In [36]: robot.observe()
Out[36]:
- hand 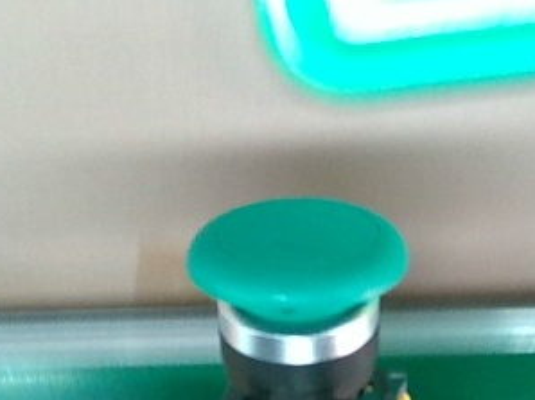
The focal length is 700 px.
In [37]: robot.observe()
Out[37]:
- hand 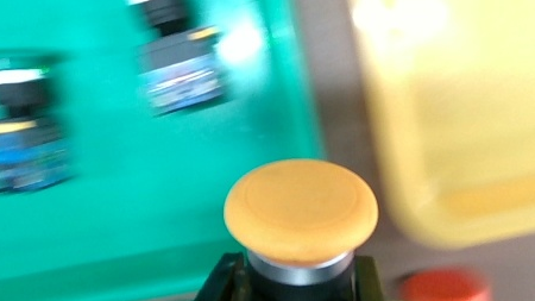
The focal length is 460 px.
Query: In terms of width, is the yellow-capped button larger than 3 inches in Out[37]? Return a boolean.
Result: false
